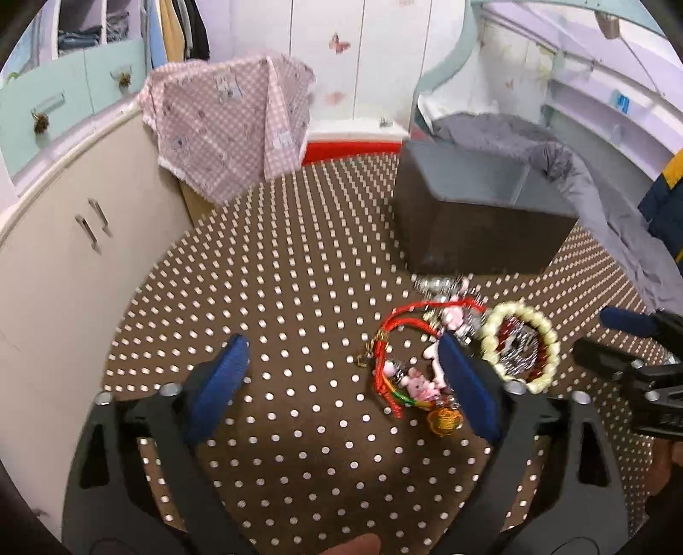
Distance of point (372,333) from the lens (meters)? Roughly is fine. 0.15 m
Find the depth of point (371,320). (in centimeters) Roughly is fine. 16 cm
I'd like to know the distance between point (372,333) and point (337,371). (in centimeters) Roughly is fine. 3 cm
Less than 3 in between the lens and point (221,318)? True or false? False
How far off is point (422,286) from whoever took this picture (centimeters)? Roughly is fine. 18 cm
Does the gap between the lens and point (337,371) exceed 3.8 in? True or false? True
